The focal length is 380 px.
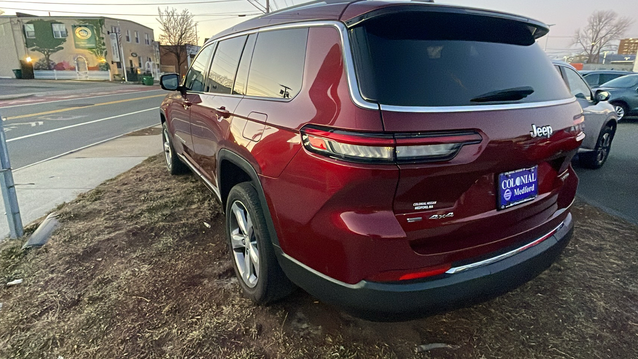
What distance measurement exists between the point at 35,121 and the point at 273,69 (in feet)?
42.1

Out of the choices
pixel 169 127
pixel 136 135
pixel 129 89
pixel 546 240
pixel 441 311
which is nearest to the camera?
pixel 441 311

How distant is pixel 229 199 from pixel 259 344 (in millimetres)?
985

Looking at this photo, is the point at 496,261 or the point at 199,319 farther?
the point at 199,319

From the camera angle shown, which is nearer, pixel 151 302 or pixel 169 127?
pixel 151 302

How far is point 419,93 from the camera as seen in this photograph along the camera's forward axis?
1.75m

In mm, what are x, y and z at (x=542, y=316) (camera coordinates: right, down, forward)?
(1488, 909, 2596)

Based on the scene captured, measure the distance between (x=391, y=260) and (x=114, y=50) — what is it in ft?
162

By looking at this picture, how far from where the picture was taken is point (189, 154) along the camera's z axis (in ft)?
14.0

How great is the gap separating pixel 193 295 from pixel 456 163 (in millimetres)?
2057

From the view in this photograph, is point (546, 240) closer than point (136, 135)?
Yes

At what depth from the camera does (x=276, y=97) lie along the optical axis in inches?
89.3

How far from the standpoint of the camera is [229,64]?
3.19 metres

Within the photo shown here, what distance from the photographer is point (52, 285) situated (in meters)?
2.89

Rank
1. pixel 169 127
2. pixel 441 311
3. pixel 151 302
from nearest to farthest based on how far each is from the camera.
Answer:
pixel 441 311, pixel 151 302, pixel 169 127

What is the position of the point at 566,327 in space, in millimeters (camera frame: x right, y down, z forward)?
(1575, 943, 2491)

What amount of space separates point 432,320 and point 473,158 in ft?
4.24

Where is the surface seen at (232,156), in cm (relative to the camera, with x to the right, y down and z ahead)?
(-59, -16, 261)

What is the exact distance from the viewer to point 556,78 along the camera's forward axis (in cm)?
244

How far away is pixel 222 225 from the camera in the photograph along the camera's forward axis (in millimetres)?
3953

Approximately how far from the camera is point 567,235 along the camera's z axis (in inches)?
94.5

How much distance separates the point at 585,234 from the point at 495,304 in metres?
1.79

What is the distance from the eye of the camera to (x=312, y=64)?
6.64 ft
